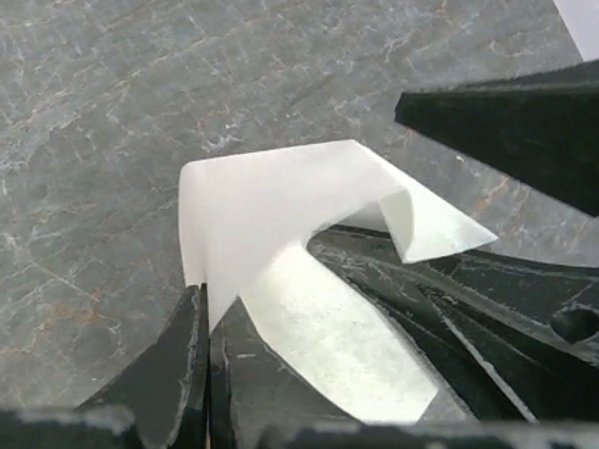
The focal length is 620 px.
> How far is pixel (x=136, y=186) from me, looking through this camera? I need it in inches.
19.4 inches
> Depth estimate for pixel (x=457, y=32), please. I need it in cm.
69.1 centimetres
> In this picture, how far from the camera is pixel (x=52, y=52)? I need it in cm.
49.2 centimetres
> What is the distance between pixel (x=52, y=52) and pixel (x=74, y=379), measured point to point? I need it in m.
0.265 metres
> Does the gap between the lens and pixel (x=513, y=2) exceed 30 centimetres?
yes
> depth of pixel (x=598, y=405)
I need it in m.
0.145 metres
